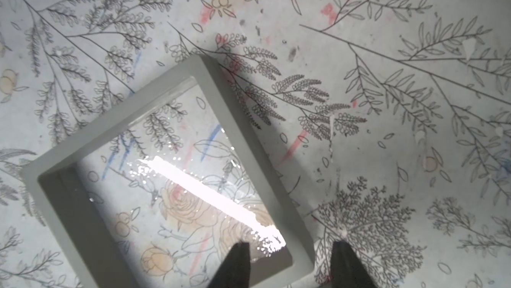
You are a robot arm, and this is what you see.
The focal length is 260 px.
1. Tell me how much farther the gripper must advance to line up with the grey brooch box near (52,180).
4.0 cm.
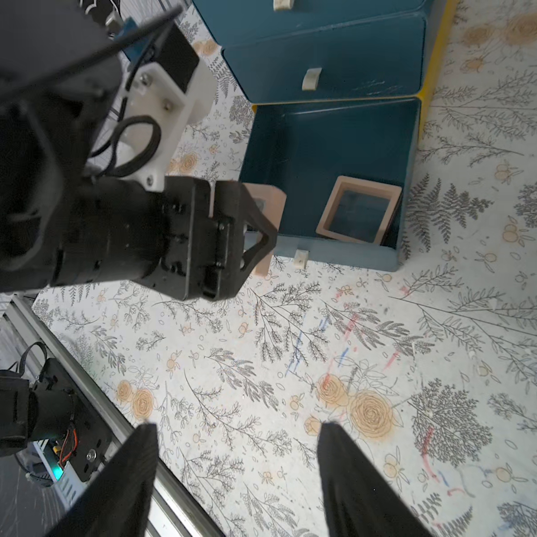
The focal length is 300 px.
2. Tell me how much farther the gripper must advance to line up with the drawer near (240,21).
26.8 cm.
